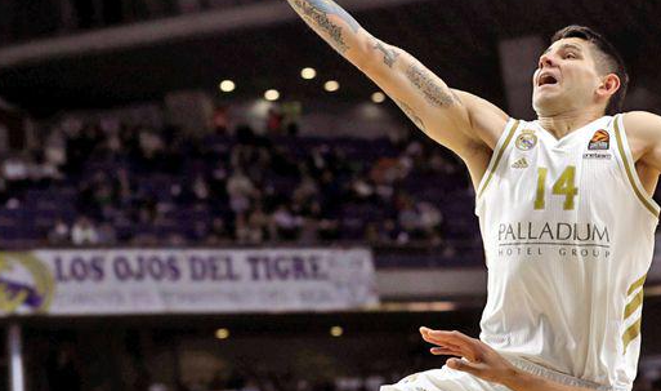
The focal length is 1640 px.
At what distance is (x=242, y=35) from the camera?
3052cm

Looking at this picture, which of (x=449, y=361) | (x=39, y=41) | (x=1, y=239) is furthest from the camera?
(x=39, y=41)

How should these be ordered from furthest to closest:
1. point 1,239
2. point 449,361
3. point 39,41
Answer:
1. point 39,41
2. point 1,239
3. point 449,361

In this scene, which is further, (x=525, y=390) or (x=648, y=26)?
(x=648, y=26)

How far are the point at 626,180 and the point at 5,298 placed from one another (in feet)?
66.0

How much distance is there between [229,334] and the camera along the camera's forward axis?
105ft

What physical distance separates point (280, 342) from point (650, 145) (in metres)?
26.6

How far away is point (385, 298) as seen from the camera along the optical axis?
93.6 ft

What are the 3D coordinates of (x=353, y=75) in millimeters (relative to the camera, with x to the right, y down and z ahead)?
(466, -2409, 33037)

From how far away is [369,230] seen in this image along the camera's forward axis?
94.1 ft

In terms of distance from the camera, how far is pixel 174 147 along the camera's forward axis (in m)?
30.7

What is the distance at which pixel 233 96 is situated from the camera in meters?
34.7

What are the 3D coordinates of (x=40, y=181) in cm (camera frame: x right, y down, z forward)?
(-497, -24, 2841)

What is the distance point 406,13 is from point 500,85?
5.16 metres

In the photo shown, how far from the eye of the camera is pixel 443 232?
2962cm

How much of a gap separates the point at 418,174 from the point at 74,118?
8.20 m

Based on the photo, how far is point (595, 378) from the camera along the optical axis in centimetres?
584

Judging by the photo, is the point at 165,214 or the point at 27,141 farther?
the point at 27,141

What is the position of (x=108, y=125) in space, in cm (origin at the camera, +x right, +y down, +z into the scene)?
(-442, -139, 3299)

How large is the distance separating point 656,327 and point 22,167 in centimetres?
1278

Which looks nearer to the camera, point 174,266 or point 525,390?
point 525,390

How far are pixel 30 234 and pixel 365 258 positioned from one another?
5.53 m

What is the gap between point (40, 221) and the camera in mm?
27006
